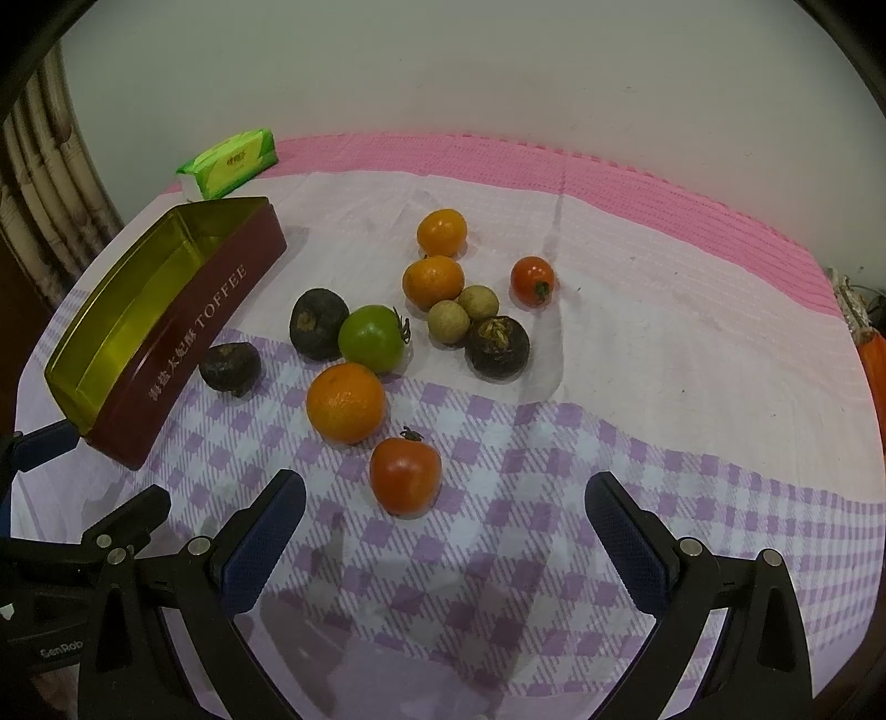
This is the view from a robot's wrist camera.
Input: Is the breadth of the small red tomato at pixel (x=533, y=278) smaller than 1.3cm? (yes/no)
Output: No.
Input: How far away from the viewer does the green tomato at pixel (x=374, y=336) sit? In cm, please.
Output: 17.3
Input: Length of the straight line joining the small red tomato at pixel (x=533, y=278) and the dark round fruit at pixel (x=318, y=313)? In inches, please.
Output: 5.2
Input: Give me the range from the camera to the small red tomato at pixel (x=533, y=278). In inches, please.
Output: 8.0
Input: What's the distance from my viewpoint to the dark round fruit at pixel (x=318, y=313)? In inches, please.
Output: 7.4
